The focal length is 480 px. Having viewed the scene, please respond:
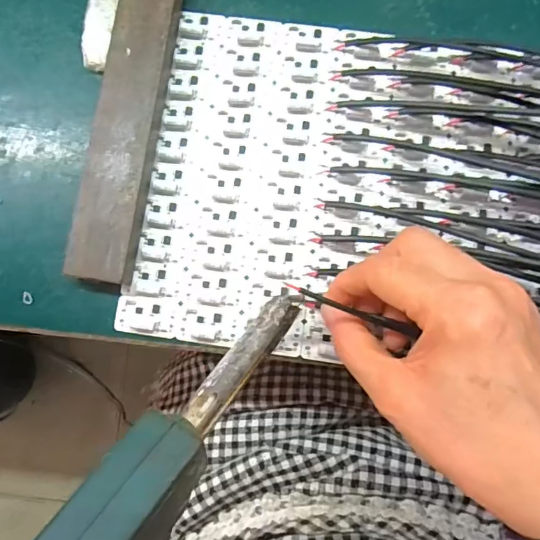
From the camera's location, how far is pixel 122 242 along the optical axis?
25.3 centimetres

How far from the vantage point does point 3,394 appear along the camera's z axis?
34.08 inches

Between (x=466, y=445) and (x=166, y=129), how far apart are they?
220 mm

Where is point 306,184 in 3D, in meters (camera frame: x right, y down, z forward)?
(0.021, -0.050, 0.277)

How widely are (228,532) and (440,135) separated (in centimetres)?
27.6

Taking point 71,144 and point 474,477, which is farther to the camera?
point 71,144

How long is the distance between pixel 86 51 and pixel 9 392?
2.635ft

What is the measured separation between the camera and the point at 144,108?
10.36 inches

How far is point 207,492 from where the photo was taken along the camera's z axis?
325mm

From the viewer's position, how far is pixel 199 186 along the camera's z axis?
27.5cm

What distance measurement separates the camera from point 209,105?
0.922 feet

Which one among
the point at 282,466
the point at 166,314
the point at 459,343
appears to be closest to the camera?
the point at 459,343

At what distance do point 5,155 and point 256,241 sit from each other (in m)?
0.16

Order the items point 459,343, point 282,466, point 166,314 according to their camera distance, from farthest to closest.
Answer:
point 282,466
point 166,314
point 459,343

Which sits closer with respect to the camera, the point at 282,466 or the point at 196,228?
the point at 196,228

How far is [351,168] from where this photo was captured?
11.00 inches

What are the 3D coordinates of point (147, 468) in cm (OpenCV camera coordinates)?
(-4.3, 6.9, 16.6)

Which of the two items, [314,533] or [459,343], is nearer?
[459,343]

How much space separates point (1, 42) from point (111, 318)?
0.19m

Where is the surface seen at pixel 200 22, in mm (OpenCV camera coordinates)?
(-43, -153, 285)

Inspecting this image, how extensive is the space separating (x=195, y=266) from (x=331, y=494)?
6.47 inches

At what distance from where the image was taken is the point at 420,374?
20.2 centimetres

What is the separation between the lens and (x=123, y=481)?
0.16m
